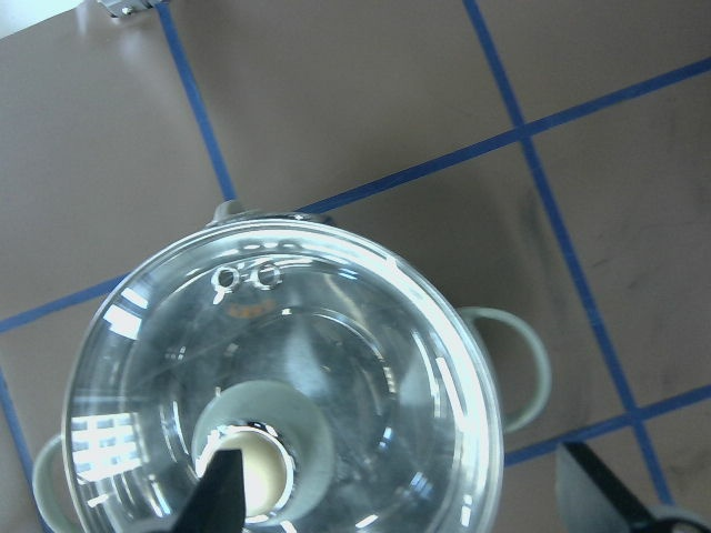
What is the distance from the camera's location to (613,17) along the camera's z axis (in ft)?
1.355

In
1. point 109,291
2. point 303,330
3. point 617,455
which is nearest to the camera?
point 303,330

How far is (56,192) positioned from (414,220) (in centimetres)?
30.8

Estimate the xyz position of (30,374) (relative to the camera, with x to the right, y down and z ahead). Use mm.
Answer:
(-285, 96, 438)

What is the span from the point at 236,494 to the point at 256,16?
0.405 m

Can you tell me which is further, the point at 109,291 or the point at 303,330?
the point at 109,291

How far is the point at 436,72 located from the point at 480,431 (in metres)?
0.285

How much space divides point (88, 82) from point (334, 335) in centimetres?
31.2

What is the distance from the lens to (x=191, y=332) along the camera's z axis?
34.1cm

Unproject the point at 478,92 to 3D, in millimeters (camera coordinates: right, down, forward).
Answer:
(94, -139, 418)

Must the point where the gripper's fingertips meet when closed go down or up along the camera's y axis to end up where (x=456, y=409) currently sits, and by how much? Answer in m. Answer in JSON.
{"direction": "down", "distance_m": 0.024}

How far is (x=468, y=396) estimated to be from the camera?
0.287 meters

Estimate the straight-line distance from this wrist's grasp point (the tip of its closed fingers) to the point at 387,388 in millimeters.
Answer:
179

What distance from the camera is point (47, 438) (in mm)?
436

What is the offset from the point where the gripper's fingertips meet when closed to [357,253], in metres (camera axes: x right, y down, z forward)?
(-0.014, -0.065, 0.133)

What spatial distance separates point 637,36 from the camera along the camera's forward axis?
0.411 metres

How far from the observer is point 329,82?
0.427 m

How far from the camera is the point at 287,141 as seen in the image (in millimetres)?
427

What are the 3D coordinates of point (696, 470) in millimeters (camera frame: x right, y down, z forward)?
(262, 163, 400)

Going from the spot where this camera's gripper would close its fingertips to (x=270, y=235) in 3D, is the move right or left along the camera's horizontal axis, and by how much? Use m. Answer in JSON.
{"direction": "left", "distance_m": 0.064}

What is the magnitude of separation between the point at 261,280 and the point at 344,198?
0.121m

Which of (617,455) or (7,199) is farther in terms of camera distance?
(7,199)

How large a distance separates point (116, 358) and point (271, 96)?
241 millimetres

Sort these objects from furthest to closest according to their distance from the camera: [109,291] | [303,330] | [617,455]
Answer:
[109,291]
[617,455]
[303,330]

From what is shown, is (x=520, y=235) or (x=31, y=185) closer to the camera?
(x=520, y=235)

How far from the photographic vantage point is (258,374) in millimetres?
359

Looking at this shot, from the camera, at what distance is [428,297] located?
287 millimetres
